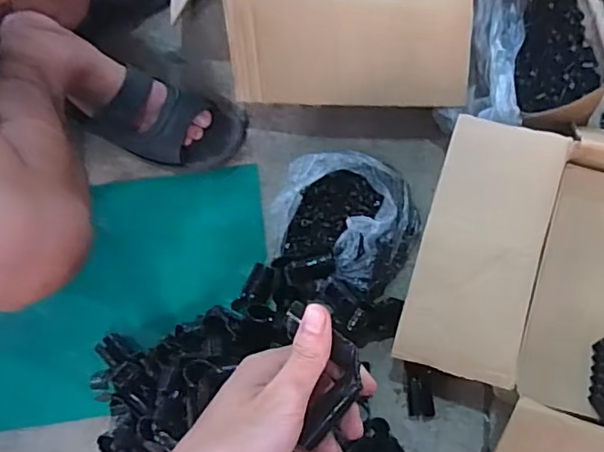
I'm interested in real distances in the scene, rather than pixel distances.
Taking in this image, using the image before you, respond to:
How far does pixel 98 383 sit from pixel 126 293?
0.137 meters

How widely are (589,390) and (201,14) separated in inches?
29.59

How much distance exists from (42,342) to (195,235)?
9.62 inches

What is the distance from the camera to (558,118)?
70.7 centimetres

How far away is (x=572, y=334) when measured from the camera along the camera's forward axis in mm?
633

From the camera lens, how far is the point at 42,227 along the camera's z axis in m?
0.461

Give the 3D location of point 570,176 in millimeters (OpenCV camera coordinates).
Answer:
(337, -61, 669)

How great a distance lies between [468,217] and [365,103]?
22.4cm

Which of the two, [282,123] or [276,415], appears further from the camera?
[282,123]

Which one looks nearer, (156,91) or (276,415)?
(276,415)

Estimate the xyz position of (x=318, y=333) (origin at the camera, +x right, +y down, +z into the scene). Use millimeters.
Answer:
(11, 63, 319)

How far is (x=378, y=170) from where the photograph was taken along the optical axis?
74.0cm

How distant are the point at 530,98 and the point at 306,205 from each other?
0.327 metres

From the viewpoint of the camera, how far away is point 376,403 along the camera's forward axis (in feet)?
2.329

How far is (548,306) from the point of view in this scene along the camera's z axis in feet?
2.167

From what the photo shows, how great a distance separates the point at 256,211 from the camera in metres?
0.816

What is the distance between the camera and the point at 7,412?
2.590 ft

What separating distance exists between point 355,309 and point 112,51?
501mm

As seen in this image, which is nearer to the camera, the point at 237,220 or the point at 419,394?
the point at 419,394

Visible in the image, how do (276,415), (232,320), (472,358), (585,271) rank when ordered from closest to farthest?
(276,415) → (472,358) → (585,271) → (232,320)

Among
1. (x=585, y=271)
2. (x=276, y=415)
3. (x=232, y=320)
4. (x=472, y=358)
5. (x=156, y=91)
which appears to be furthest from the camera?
(x=156, y=91)

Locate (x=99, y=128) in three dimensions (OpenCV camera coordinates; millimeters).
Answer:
(-265, -123, 859)

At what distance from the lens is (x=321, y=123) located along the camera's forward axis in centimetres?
85.8
